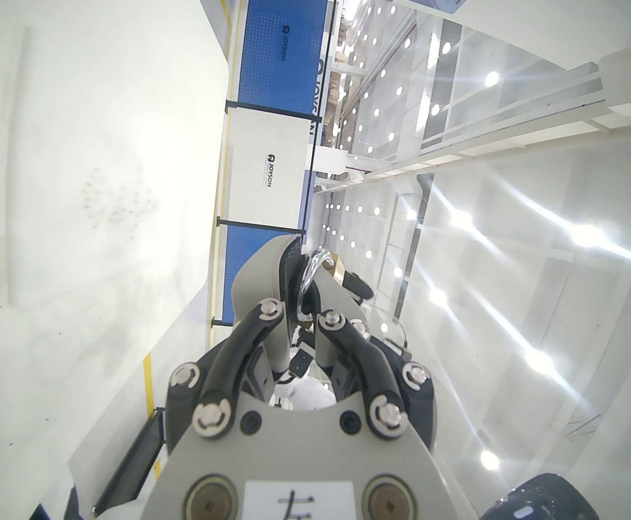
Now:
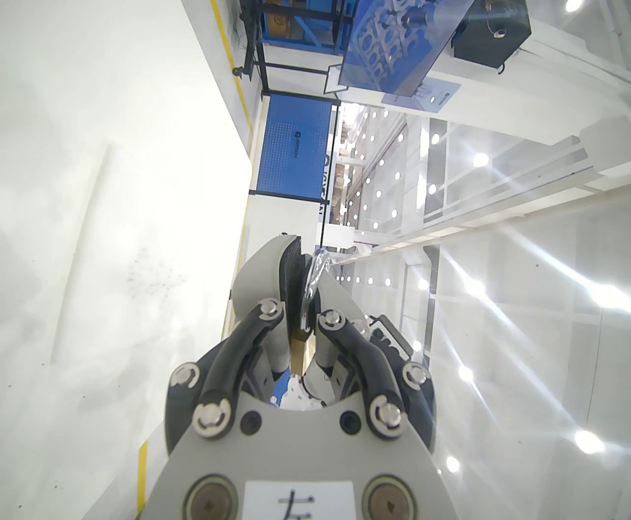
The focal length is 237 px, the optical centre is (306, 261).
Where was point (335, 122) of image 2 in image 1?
[332, 17]
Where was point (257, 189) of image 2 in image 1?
[238, 100]
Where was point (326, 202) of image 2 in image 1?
[318, 119]
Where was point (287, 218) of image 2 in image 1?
[273, 138]
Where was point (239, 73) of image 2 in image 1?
out of view
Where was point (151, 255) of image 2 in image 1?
[107, 177]
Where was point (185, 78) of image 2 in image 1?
out of view
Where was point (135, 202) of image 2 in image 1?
[73, 106]
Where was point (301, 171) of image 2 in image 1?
[289, 78]
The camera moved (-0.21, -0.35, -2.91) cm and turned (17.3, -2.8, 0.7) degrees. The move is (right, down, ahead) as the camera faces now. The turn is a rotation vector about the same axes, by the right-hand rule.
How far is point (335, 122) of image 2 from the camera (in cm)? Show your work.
Match in image 1: (332, 17)
Lens distortion: too large to triangulate
Depth by eye ≈ 322.2 cm
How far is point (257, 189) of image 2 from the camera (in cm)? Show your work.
Match in image 1: (238, 100)
Lens distortion: small
Without the rotation = (238, 100) rotated by (-17.3, 2.8, -0.7) degrees = (257, 191)
Disparity in y = 191 − 189 = 2 px, too small to triangulate
Depth by eye ≈ 324.3 cm
